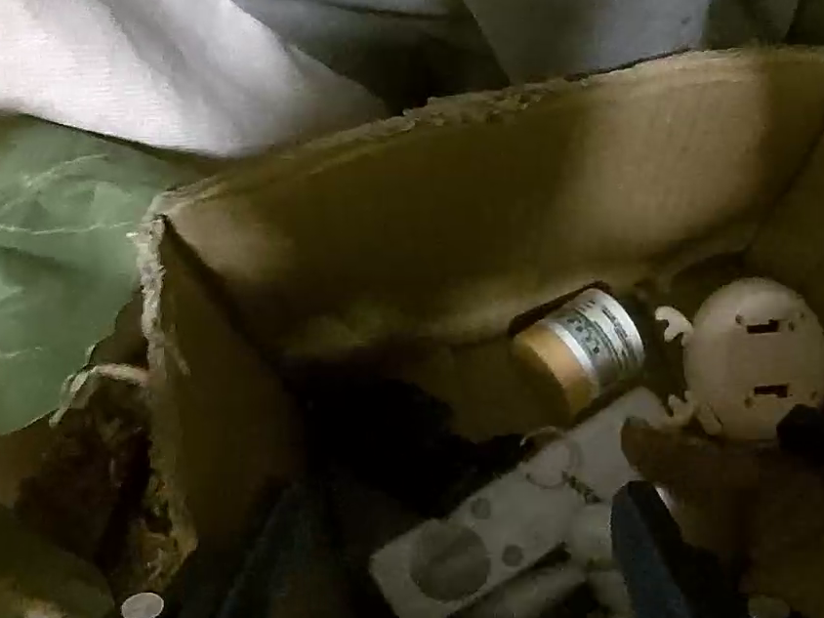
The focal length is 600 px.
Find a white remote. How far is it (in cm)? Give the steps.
Location: (437, 568)
Edge pixels: (507, 474), (553, 548)
Apparent size = √((553 − 507)² + (548 − 474)²) = 87 px
Physical size ≈ 3.3 cm
Depth = focal length × physical size ÷ apparent size = 600 × 3.3 ÷ 87 = 22.8 cm
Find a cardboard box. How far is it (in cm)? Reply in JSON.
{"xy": [399, 237], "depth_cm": 17.7}
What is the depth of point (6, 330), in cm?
11.0
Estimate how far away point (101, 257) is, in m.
0.127
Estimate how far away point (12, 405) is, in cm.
10.8
